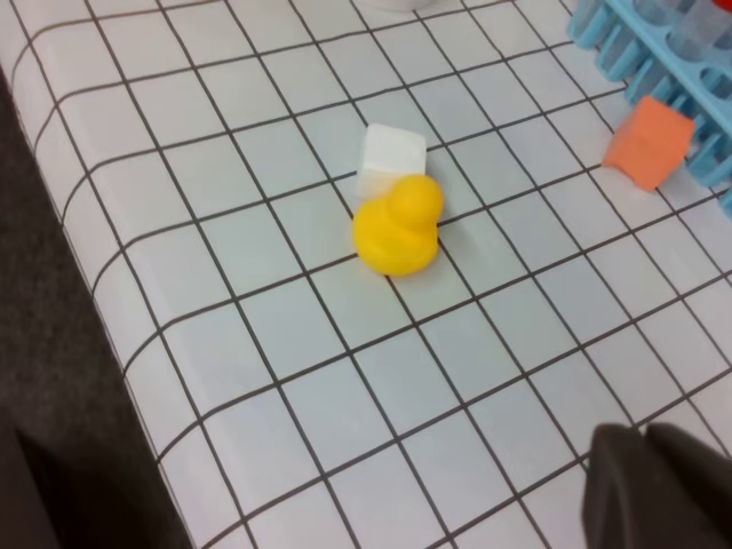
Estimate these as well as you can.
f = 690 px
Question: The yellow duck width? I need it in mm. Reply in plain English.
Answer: 42 millimeters, roughly.

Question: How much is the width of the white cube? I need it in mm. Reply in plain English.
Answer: 34 millimeters or so.

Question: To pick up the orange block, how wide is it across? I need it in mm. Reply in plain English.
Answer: Probably around 42 millimeters.

